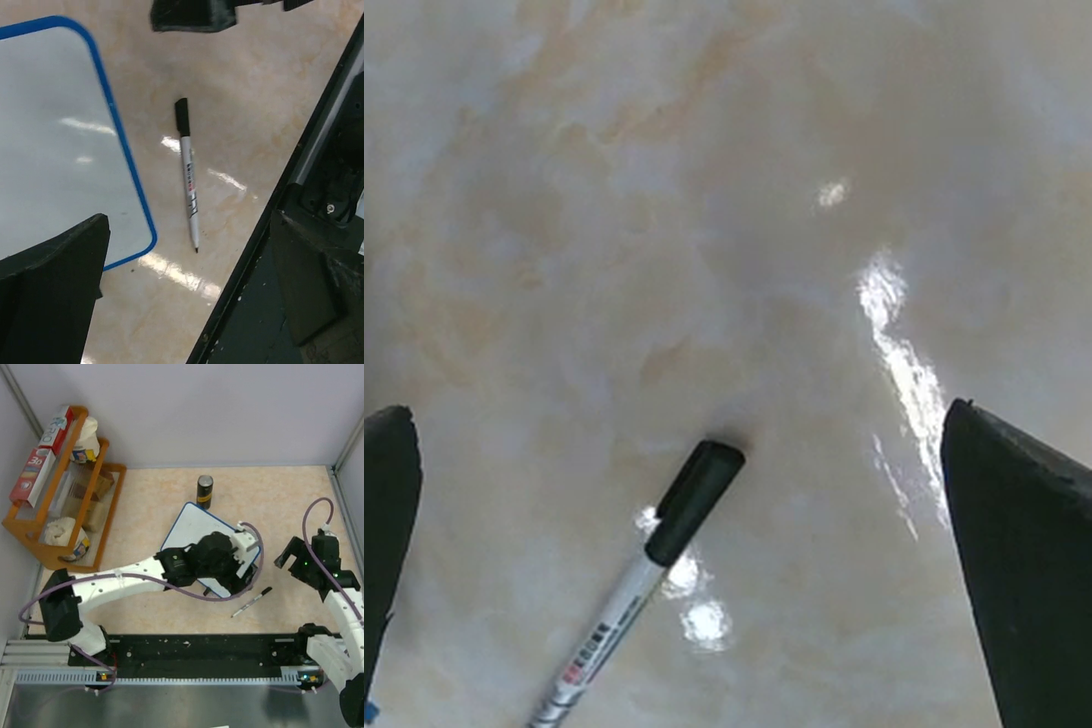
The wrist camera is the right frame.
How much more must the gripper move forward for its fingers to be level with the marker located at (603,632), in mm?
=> ~16 millimeters
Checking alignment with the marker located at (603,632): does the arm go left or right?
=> left
